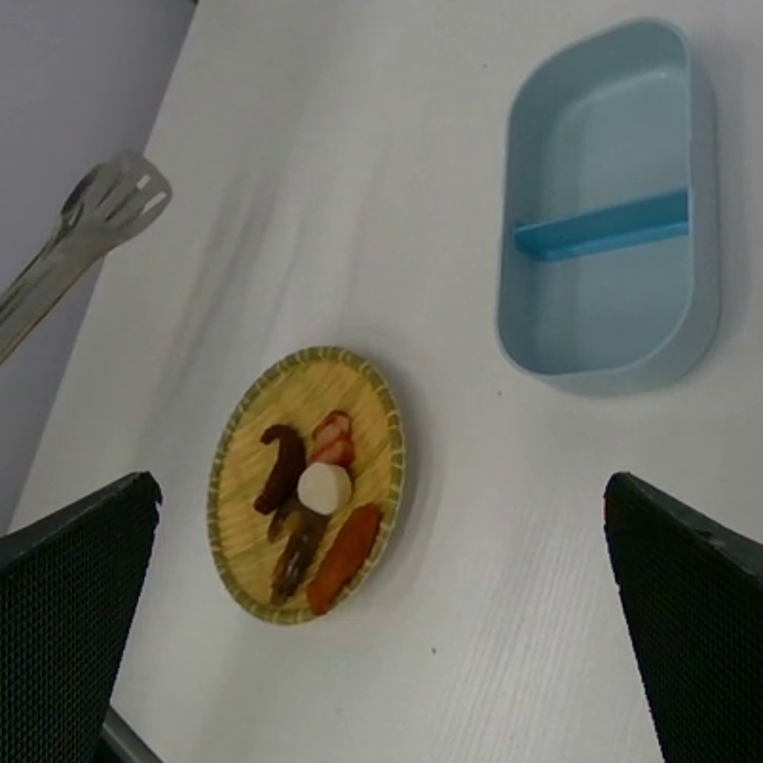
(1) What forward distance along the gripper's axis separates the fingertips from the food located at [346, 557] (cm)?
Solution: Roughly 11.3 cm
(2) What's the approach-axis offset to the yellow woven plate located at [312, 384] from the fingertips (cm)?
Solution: Roughly 24.3 cm
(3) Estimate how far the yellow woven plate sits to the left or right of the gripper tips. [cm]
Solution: Left: 5.1 cm
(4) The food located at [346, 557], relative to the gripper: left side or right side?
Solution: Left
